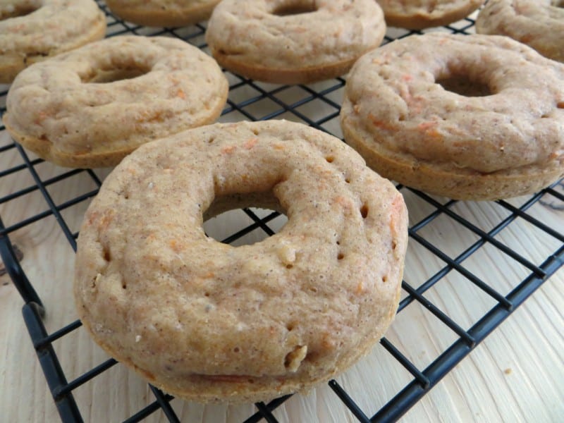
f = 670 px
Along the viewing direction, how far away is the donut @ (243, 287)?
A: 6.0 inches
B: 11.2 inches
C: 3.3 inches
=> A
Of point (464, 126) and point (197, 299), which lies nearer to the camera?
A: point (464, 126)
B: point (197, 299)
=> B
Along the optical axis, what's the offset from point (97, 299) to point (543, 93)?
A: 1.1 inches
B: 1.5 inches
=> B
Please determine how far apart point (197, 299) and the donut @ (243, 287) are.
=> 0.4 inches
